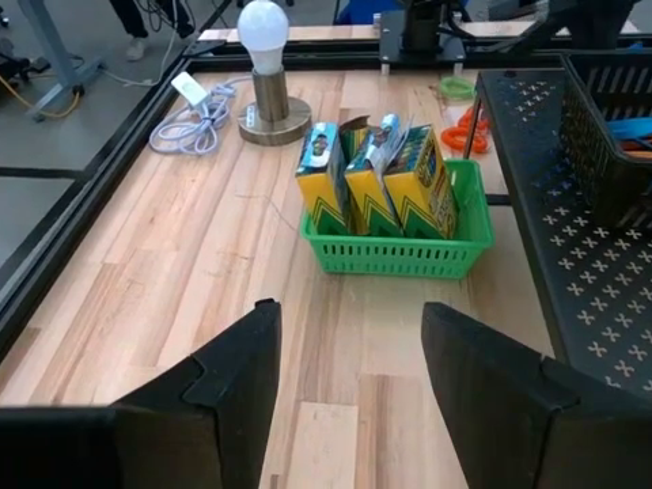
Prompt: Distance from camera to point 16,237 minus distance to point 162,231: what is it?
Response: 125.4 centimeters

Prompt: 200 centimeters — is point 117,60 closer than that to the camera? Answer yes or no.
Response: No

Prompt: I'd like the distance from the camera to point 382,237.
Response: 38.5 centimeters

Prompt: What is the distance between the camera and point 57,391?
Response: 33.3 centimeters

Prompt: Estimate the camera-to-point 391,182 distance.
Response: 34.9 centimeters

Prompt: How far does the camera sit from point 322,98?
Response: 63.1 centimeters

